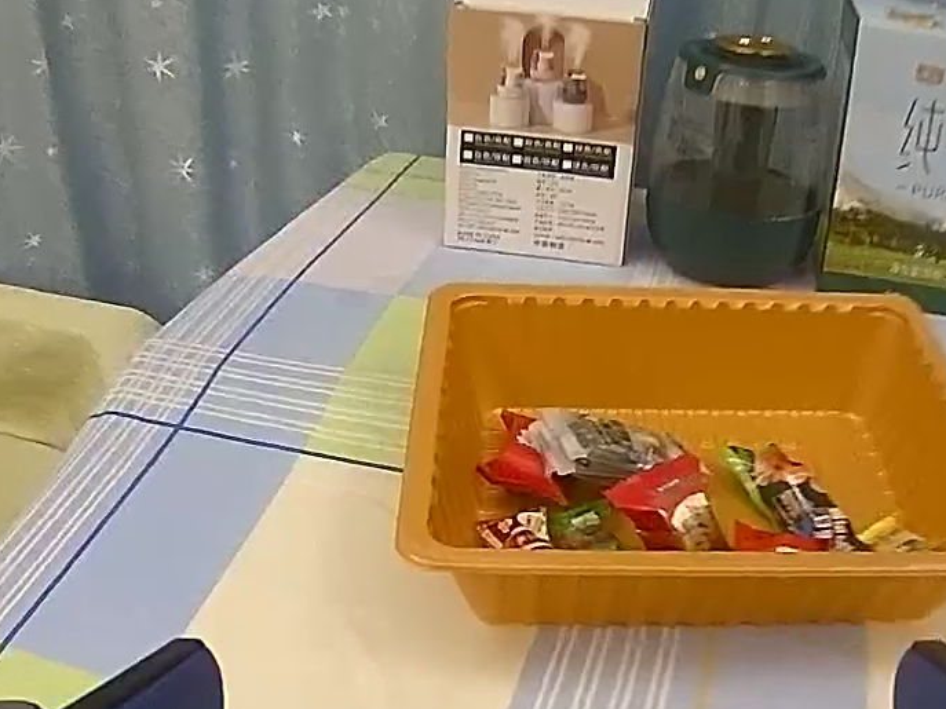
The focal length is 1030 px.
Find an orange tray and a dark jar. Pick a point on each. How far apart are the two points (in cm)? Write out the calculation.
Orange tray: pixel (876, 382), depth ~ 56.7 cm
Dark jar: pixel (737, 161), depth ~ 68.6 cm
Difference in the image plane ~ 16.4 cm
Depth difference = 68.6 - 56.7 = 11.9 cm
Total distance = sqrt(difference in the image plane**2 + depth difference**2) = sqrt(16.4**2 + 11.9**2) = 20.3 cm
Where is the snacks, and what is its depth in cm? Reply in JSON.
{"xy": [669, 492], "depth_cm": 45.8}
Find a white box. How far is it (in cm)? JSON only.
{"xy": [545, 134], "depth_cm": 70.3}
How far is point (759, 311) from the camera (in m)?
0.557
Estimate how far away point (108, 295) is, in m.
1.177
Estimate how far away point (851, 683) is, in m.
0.425
